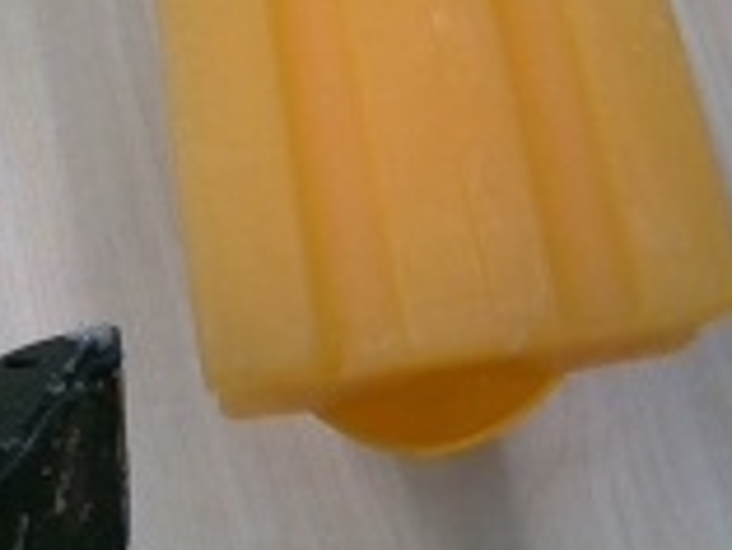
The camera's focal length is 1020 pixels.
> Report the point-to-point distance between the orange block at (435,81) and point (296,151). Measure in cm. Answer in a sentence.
I get 2.1 cm.
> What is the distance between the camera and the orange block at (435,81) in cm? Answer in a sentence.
It's about 13.6 cm away.
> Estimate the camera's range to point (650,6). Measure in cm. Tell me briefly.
About 14.1 cm.
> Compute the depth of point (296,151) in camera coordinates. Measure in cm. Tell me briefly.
Somewhere near 13.3 cm.
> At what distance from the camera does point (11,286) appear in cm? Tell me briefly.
Approximately 21.6 cm.
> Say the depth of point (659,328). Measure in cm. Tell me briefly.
13.0 cm.
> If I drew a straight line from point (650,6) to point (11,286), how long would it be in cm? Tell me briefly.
approx 14.2 cm
